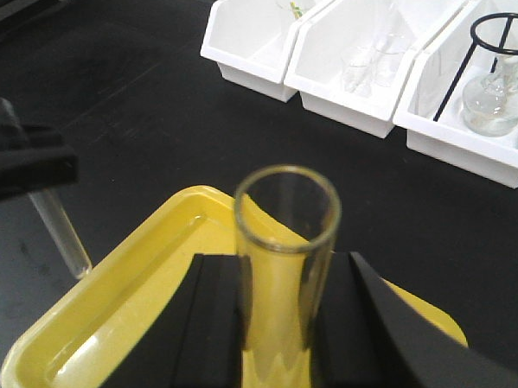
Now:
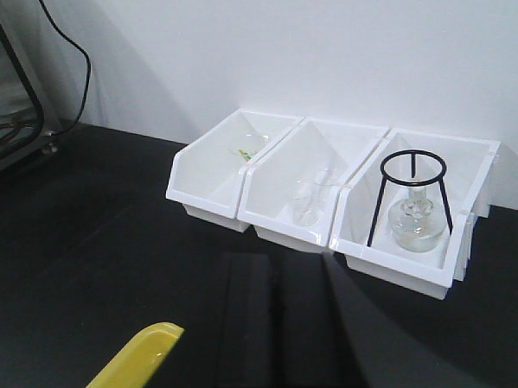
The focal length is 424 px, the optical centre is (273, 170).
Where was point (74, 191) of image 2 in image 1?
[95, 43]
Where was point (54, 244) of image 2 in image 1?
[77, 98]
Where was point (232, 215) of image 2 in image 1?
[278, 79]
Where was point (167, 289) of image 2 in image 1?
[203, 153]
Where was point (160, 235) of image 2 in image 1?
[193, 97]
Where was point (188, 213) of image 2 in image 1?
[224, 75]
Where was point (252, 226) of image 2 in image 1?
[298, 94]
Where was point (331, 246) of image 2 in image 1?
[395, 120]
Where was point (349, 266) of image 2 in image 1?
[408, 145]
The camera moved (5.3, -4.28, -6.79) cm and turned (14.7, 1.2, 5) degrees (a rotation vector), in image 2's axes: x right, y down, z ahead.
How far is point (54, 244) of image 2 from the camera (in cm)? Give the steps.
In image 1: (77, 98)
Lens distortion: small
With the camera's turn undone = (77, 98) rotated by (-14.7, -1.2, -5) degrees = (66, 225)
Disparity in y = 225 - 244 = -19 px
Pixels from centre = 225 - 170 = 55 px
Depth = (focal length × move down - pixels from centre × move ahead) / disparity = (424 × (-4.28) - 55 × (-6.79)) / (-19) = (-1814.72 - (-373.45)) / (-19) = -1441.27 / (-19) = 75.9 cm
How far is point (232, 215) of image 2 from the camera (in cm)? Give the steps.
In image 1: (278, 79)
Lens distortion: small
With the camera's turn undone = (278, 79) rotated by (-14.7, -1.2, -5) degrees = (266, 189)
Disparity in x = 266 - 232 = 34 px
Pixels from centre = 266 - 273 = -7 px
Depth = (focal length × move right - pixels from centre × move ahead) / disparity = (424 × 5.3 - (-7) × (-6.79)) / 34 = (2247.2 - 47.53) / 34 = 2199.67 / 34 = 64.7 cm
